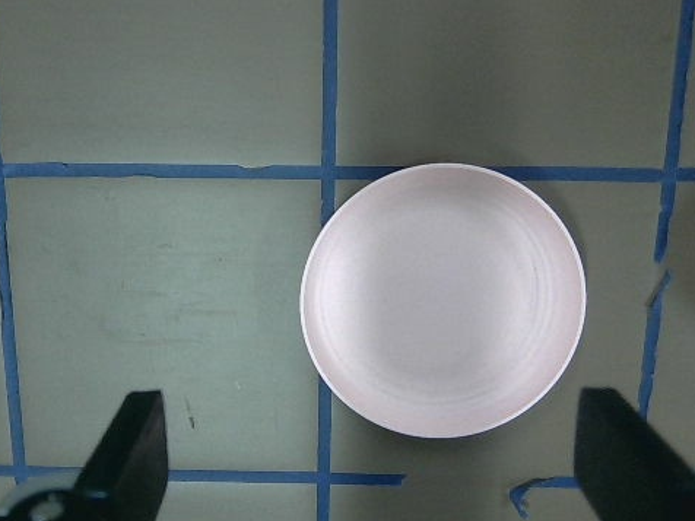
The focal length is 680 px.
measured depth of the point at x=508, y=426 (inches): 20.8
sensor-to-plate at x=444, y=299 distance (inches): 19.7
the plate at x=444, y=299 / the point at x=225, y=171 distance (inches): 7.2
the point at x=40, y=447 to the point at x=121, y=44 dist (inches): 12.4
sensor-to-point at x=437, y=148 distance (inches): 18.9
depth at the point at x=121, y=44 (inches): 18.2
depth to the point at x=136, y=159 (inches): 18.9
